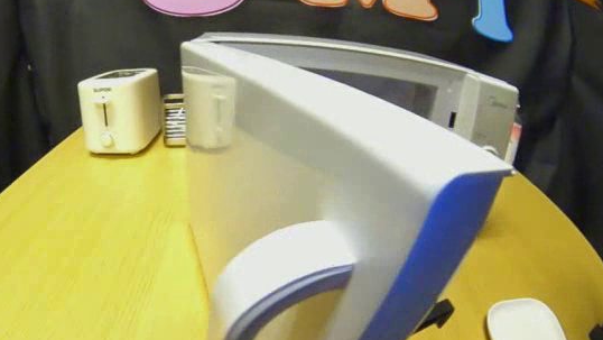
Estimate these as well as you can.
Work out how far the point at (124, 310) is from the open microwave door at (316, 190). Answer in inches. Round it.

10 in.

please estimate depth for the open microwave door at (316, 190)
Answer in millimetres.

113 mm.

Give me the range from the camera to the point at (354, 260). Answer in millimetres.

91 mm.

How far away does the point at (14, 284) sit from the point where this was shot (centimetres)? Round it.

25 cm.

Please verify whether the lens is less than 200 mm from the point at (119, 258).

No.

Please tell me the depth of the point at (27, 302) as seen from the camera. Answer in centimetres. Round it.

23 cm.

